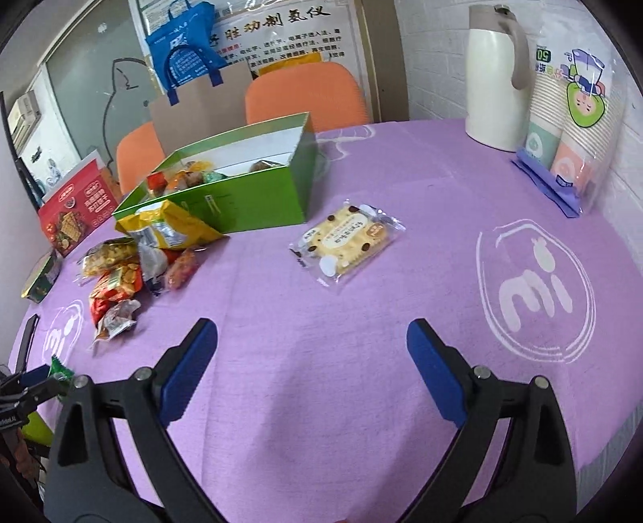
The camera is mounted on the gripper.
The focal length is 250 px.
| true distance the spot at pixel [433, 113] to the spot at pixel [269, 296] | 85 centimeters |
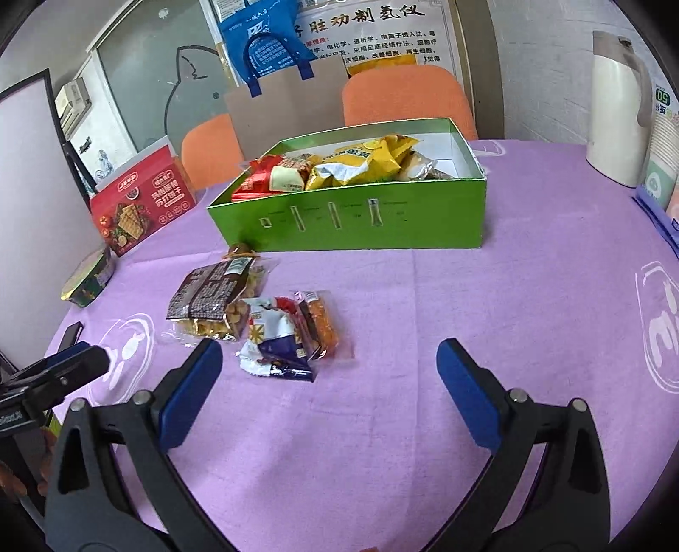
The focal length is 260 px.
| true distance the spot at pixel [335, 305] to the spot at pixel [262, 487] | 15 centimeters |
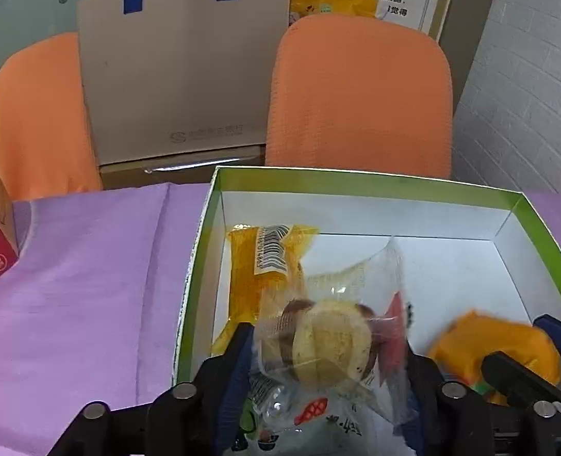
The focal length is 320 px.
| true distance the spot at pixel [535, 143] to the spot at pixel [277, 320] | 80 centimeters |
